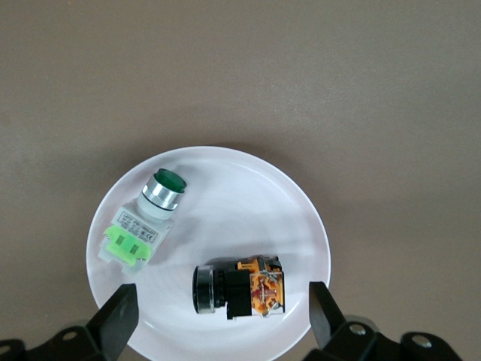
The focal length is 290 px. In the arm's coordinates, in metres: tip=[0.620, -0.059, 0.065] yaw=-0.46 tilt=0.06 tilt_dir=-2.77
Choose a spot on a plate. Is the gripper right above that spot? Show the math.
Plate: pixel (241, 210)
Where the gripper would land: (231, 242)
Gap right in the image ≈ 0.009 m
Gap up in the image ≈ 0.027 m
Image right, in the arm's axes = (cos(yaw), sin(yaw)) = (cos(-0.46), sin(-0.46)) = (0.896, -0.444)
Image up, in the arm's axes = (-sin(yaw), cos(yaw)) = (0.444, 0.896)
Move = gap right × image right + gap up × image up = 0.009 × (0.896, -0.444) + 0.027 × (0.444, 0.896) = (0.020, 0.020) m
Goal = tip + move = (0.620, -0.059) + (0.020, 0.020) = (0.640, -0.039) m
Length of the move = √(0.020² + 0.020²) = 0.028 m
Lined up (within 0.02 m)? 0.028 ≥ 0.02, so no
